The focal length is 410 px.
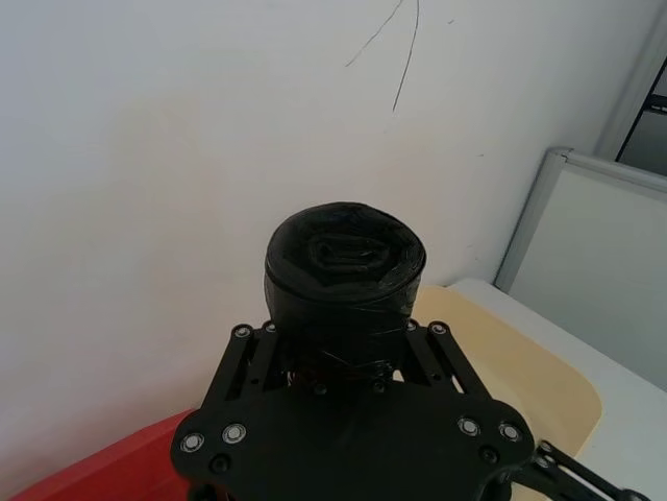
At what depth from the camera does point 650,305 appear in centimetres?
68.4

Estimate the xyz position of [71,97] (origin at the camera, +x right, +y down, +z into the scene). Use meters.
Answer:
(-0.159, -0.094, 0.248)

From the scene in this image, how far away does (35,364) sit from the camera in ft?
1.03

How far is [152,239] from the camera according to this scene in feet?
1.07

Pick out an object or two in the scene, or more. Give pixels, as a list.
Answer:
- garbage bag [344,267]

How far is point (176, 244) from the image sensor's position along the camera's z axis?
0.34 m

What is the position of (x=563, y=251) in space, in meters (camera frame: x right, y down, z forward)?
(0.435, -0.003, 0.767)

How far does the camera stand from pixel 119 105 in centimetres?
26.6

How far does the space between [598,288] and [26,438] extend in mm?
844

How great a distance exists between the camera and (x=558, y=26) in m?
0.57

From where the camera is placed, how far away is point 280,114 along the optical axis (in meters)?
0.35

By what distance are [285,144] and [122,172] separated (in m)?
0.14

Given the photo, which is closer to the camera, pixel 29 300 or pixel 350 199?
pixel 29 300

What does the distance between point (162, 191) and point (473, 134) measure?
1.391 feet

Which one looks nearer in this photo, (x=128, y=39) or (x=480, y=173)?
(x=128, y=39)

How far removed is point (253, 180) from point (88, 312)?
0.17 metres

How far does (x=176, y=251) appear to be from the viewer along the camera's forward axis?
0.34 metres

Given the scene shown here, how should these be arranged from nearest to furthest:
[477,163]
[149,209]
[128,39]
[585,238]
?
[128,39]
[149,209]
[477,163]
[585,238]
